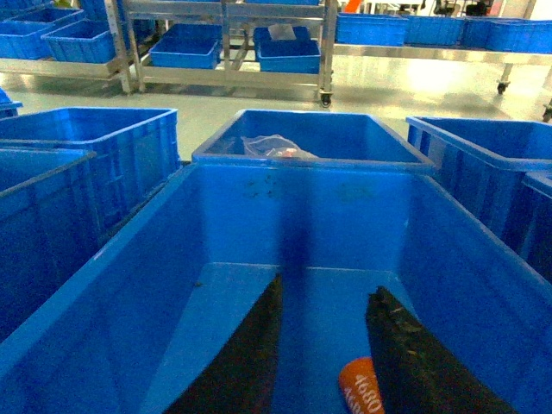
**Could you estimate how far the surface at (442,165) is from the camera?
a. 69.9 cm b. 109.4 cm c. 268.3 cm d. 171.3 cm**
a

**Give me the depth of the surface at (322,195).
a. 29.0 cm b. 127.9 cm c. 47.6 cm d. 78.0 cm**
c

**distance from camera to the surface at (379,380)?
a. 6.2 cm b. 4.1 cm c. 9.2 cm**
c

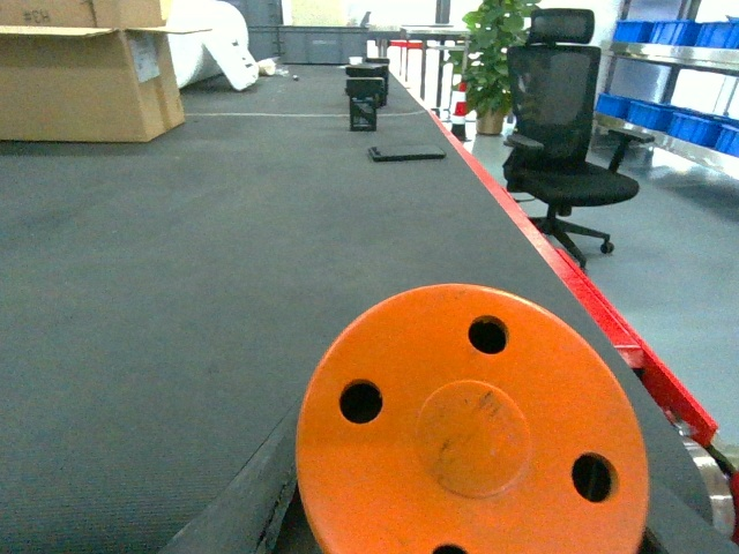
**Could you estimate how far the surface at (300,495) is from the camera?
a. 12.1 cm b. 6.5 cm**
b

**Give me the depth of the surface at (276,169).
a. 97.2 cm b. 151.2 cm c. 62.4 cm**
a

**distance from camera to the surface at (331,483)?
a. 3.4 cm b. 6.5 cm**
b

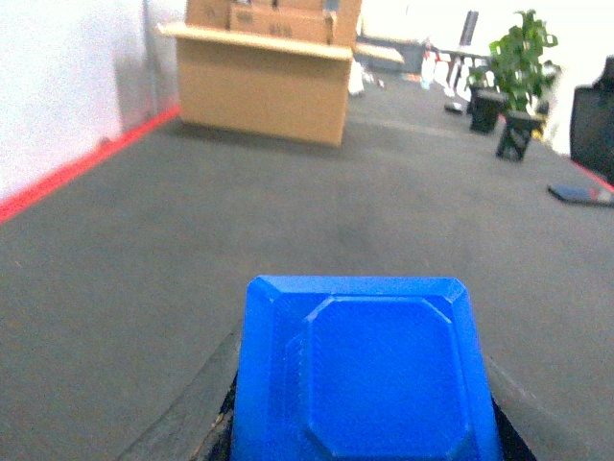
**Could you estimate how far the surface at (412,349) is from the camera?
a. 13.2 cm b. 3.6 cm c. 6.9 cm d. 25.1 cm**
c

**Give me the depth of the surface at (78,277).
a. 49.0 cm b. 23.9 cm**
a

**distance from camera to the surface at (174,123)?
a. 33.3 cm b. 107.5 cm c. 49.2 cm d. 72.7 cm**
b

